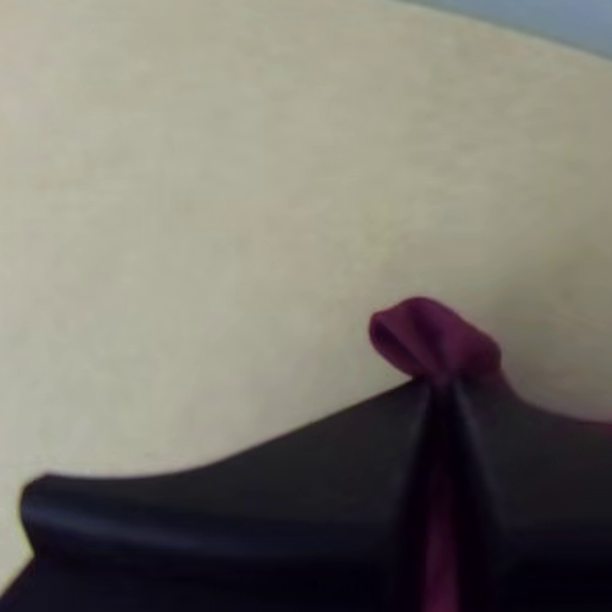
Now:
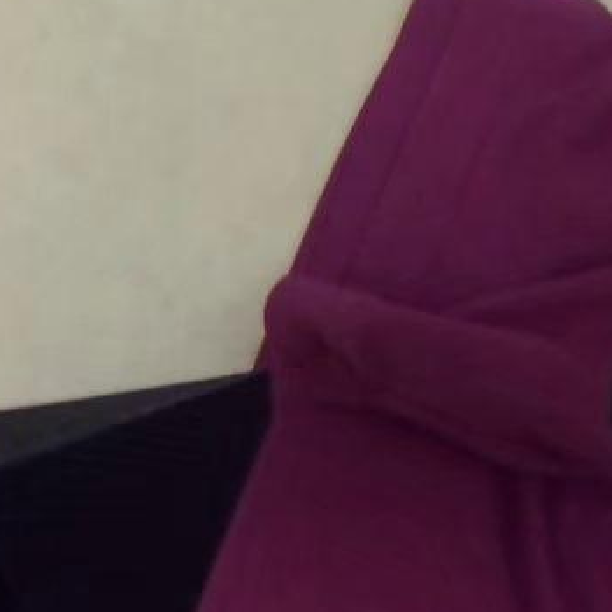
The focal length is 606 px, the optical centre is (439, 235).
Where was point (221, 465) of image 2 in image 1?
on the gripper
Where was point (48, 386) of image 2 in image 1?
out of view
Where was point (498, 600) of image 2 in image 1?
out of view
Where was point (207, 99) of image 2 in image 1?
out of view
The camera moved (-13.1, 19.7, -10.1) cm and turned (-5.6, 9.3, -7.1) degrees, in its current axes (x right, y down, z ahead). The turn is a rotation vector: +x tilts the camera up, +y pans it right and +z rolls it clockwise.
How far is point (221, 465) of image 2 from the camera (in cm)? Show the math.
Match in image 1: it moves with the camera, so can't triangulate
Estimated depth ~ 8.8 cm
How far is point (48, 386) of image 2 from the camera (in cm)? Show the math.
Match in image 1: out of view, so can't triangulate
Estimated depth ~ 15.9 cm
